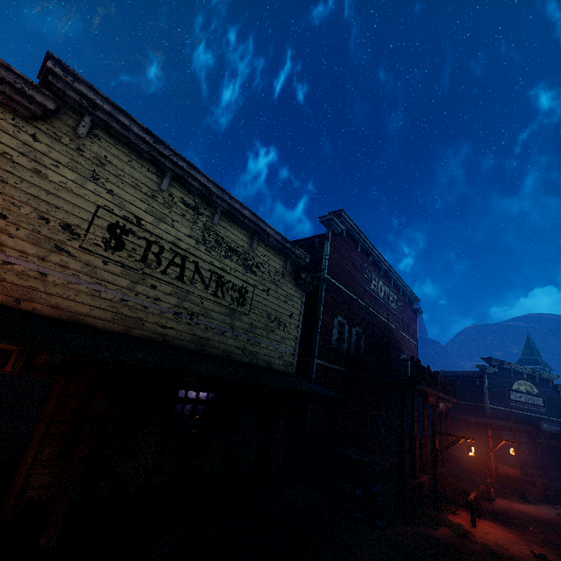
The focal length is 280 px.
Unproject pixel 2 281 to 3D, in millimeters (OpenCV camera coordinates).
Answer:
(-4759, 22, 4797)

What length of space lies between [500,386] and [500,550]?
1867cm

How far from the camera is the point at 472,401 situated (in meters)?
23.9

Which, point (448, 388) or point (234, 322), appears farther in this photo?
point (448, 388)

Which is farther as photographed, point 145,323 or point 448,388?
point 448,388

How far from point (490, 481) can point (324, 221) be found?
55.7 ft

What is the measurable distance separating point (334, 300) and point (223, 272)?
7043 mm

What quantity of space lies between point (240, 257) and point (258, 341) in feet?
9.34

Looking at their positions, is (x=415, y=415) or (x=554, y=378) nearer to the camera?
(x=415, y=415)

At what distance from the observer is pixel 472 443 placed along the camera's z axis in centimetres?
2298

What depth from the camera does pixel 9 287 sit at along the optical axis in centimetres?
485

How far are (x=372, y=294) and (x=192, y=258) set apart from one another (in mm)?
12972

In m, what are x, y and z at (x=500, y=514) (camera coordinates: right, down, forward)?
(9.99, 10.66, 12.76)

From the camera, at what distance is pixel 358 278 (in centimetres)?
1636

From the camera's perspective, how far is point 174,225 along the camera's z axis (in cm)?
742

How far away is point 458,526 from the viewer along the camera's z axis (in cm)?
1051

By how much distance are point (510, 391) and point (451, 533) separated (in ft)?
65.2

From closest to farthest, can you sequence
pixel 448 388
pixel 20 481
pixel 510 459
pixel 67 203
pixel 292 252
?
pixel 20 481 < pixel 67 203 < pixel 292 252 < pixel 448 388 < pixel 510 459

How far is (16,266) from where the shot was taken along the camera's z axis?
195 inches

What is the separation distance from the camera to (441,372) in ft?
94.0

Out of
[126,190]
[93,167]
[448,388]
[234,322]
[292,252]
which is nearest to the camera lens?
[93,167]

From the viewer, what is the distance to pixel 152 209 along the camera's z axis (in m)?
6.98

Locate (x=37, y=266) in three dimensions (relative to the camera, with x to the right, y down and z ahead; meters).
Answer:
(-4.47, -0.27, 5.16)
